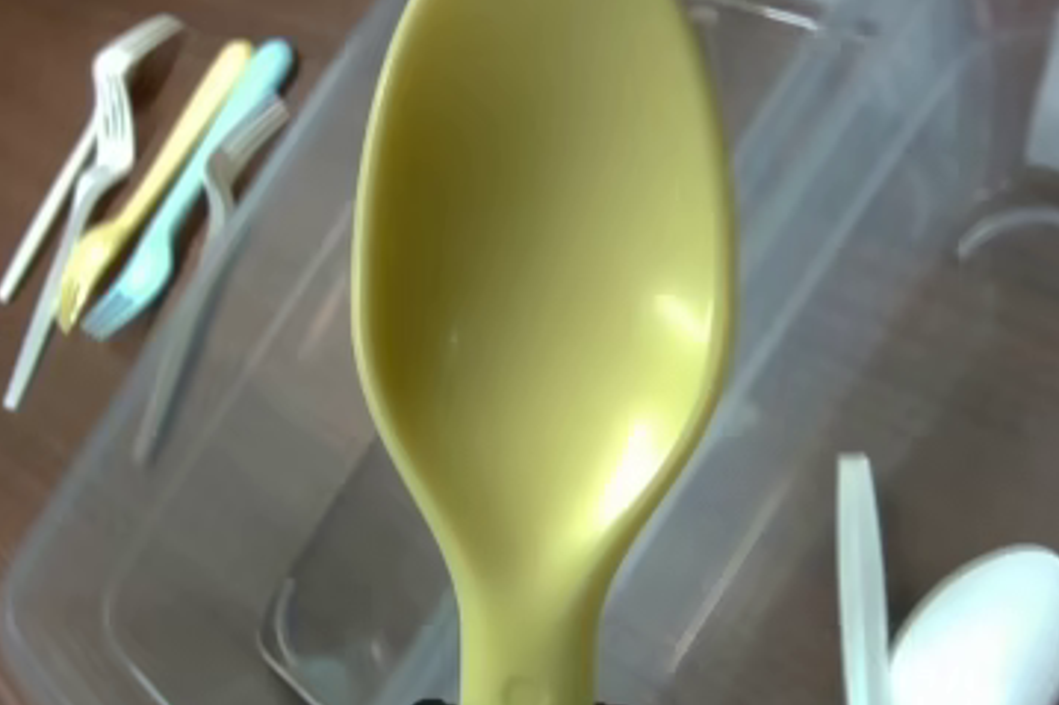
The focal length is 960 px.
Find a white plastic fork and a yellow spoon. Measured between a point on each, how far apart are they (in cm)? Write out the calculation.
White plastic fork: at (116, 60), depth: about 47.0 cm
Yellow spoon: at (544, 269), depth: about 8.9 cm
Difference across the image: about 25.6 cm
Depth difference = 47.0 - 8.9 = 38.1 cm
Straight-line distance = sqrt(difference across the image^2 + depth difference^2) = sqrt(25.6^2 + 38.1^2) = 45.9 cm
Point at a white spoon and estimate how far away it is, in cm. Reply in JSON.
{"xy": [989, 638], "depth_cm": 24.7}
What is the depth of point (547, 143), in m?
0.09
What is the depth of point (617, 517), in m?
0.09
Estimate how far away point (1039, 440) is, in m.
0.26
